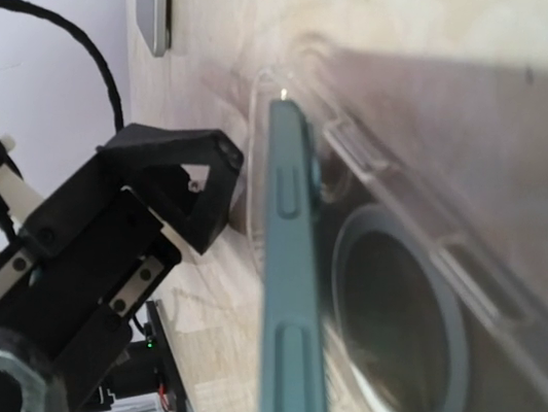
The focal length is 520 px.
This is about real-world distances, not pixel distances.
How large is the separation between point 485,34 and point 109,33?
0.653 metres

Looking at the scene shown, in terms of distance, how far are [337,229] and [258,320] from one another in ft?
0.319

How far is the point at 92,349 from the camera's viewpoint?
20.4 cm

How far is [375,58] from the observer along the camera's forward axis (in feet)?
0.371

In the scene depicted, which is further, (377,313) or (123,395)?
(123,395)

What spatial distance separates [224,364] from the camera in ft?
0.984

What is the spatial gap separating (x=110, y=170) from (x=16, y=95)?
0.494 meters

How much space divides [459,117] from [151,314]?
1.930 ft

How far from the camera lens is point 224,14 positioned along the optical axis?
21.9 cm

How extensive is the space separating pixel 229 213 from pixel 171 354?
13.77 inches

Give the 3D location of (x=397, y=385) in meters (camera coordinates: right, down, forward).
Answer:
(0.029, 0.042, 0.117)

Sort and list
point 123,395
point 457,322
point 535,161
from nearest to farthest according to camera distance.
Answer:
point 535,161 → point 457,322 → point 123,395

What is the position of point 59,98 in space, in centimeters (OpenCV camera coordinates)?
(-28.2, -14.1, 65.4)

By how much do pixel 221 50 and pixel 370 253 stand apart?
141 millimetres

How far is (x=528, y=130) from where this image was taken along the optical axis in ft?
0.246

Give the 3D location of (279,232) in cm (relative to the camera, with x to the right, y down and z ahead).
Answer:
(0.1, 0.4, 8.2)

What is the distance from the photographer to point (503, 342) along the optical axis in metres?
0.083

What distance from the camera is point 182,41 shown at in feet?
1.015

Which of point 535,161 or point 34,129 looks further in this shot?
point 34,129

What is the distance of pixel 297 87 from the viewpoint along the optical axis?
15.4 cm

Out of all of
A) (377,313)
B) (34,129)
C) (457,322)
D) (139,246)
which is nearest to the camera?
(457,322)

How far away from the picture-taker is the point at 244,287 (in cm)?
23.9

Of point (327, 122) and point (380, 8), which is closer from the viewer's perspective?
point (380, 8)
